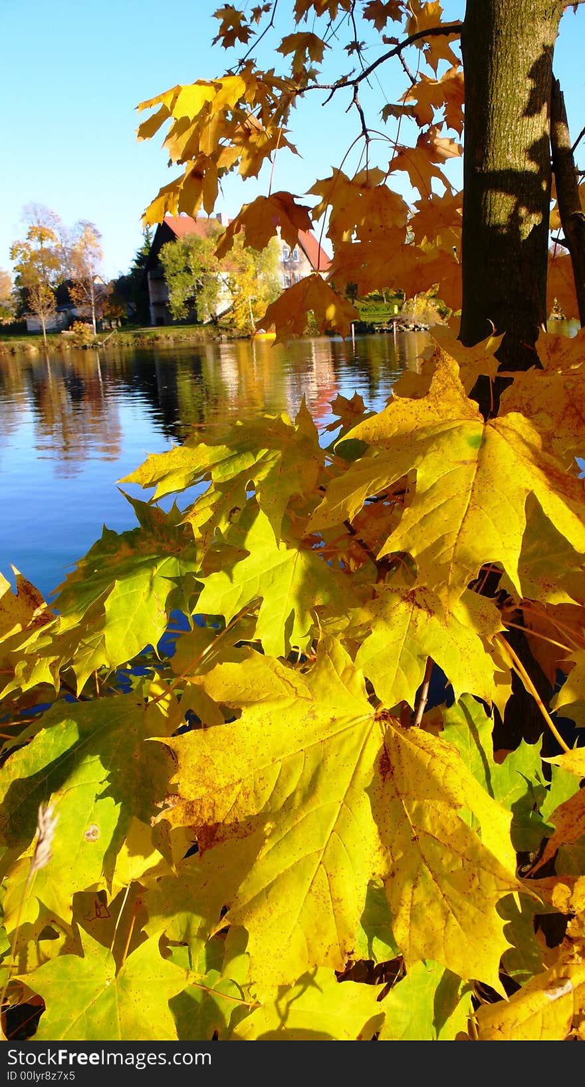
Operator: which is nearer, the tree branch at 383,59 or point 451,620
Robot: point 451,620
Operator: At what distance from the camera does point 200,747 appear? No need to be exact.
Robot: 139 centimeters
Operator: Camera-to-point 440,859 range? No need to be exact.
Robot: 136 centimeters
